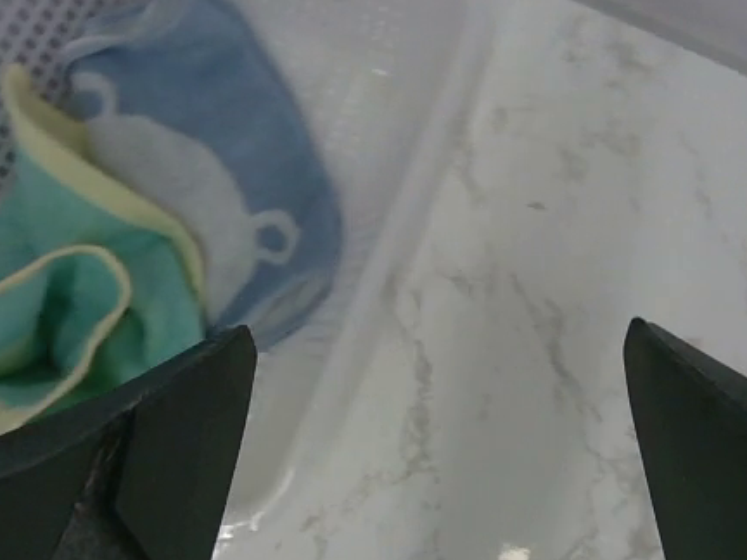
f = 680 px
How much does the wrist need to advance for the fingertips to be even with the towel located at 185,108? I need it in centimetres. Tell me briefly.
The towel located at 185,108: 26.7 cm.
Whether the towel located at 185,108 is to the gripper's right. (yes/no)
No.
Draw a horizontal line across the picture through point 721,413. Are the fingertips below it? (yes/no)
No.
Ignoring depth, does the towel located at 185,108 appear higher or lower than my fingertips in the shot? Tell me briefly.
The towel located at 185,108 is higher in the shot.
